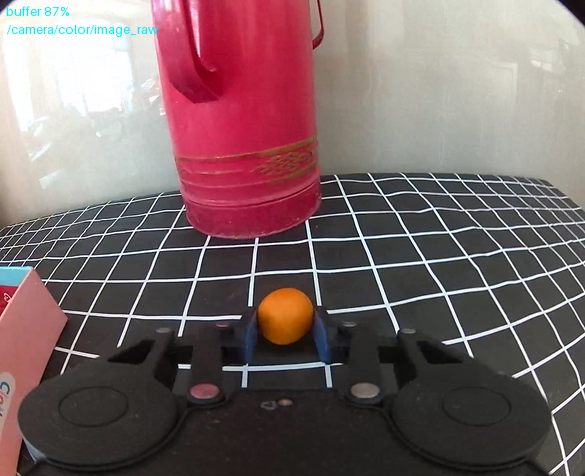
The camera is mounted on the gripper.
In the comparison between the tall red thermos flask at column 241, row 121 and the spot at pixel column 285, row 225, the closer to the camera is the tall red thermos flask at column 241, row 121.
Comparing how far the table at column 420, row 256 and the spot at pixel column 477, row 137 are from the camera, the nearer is the table at column 420, row 256.
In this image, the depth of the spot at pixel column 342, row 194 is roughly 29.4 cm.
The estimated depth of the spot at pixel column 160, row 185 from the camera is 35.1 cm.
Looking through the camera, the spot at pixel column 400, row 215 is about 25.4 cm away.
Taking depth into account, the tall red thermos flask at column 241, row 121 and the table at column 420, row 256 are 17.7 cm apart.
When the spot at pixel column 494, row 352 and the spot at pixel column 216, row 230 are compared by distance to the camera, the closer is the spot at pixel column 494, row 352.
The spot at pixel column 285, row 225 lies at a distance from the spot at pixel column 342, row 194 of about 8.9 cm.
